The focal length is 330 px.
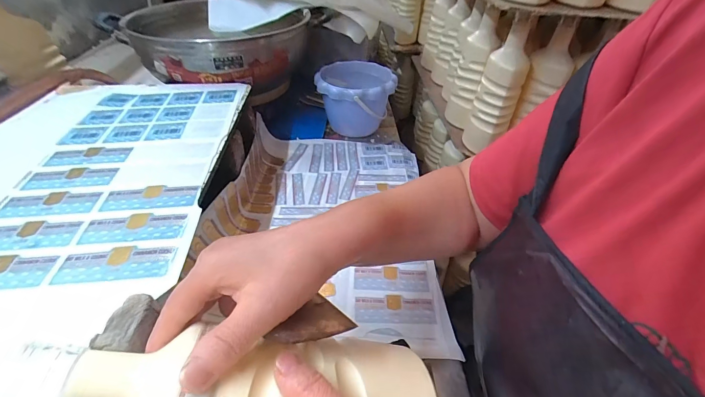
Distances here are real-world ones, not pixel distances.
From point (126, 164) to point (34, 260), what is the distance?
13.9 centimetres

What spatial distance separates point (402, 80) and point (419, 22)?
23.1 centimetres

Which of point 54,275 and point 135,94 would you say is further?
point 135,94

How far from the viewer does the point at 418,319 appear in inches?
15.48

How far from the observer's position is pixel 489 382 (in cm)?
25.8

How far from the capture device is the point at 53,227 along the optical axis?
0.323m

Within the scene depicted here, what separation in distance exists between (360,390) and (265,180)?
438mm

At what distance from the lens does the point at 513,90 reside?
57.0cm

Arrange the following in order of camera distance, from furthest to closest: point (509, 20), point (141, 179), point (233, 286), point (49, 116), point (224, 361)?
1. point (509, 20)
2. point (49, 116)
3. point (141, 179)
4. point (233, 286)
5. point (224, 361)

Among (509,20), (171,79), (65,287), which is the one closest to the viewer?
(65,287)

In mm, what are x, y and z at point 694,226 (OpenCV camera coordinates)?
(171, 14, 167)

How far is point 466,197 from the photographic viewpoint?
1.108ft

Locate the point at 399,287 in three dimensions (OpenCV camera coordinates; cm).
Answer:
(6.0, 11.4, 42.4)

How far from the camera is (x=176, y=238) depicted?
31.0cm

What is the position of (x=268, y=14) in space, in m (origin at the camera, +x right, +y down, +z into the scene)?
(-0.186, -0.406, 0.739)

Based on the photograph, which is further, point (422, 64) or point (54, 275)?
point (422, 64)

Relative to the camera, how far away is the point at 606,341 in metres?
0.187

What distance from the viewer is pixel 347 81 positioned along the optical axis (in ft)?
2.352

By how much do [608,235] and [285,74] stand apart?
58.8 cm

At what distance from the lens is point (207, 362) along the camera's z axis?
179mm

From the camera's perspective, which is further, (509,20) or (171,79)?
(509,20)

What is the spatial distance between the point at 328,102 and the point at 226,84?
0.629 feet

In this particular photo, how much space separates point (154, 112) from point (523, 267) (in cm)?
51.2
